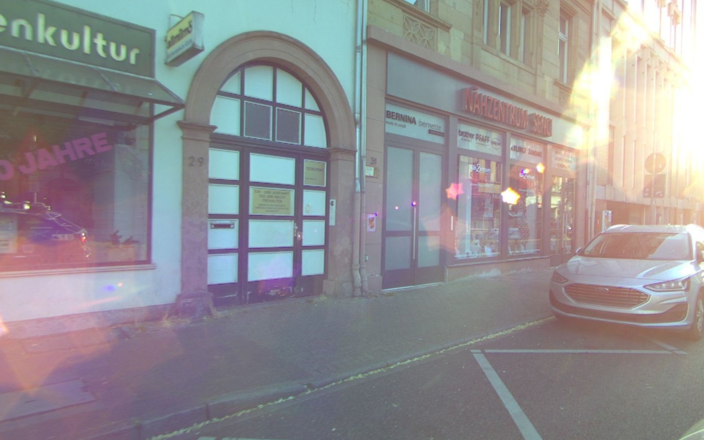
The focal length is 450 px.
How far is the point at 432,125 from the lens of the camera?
9652mm

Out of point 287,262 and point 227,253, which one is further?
point 287,262

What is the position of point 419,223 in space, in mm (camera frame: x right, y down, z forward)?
(1370, 72, 9188)

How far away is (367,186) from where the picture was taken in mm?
8133

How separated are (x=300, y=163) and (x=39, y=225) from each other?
6234 millimetres

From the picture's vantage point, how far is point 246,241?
21.8 feet

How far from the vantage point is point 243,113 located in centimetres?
652

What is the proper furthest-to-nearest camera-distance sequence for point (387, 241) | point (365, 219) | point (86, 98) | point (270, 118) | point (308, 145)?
point (387, 241) → point (365, 219) → point (308, 145) → point (270, 118) → point (86, 98)

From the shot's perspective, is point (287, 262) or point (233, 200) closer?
point (233, 200)

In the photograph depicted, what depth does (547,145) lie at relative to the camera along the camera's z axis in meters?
13.4

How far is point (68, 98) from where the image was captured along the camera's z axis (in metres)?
5.33

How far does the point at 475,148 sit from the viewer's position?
34.7ft

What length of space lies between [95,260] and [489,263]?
8639mm

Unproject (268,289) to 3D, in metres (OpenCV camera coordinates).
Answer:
(-1.31, 1.05, 6.91)

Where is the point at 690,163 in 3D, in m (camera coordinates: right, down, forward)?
(18.68, -3.02, 25.60)

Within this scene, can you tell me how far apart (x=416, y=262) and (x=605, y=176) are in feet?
35.1

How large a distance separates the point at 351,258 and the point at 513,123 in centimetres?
629

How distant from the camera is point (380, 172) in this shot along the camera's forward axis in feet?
27.1

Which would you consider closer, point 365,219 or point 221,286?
point 221,286

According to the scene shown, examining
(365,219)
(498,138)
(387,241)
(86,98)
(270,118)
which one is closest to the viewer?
(86,98)

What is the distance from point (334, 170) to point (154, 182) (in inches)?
123

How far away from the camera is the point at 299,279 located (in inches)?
288

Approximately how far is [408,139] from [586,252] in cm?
364
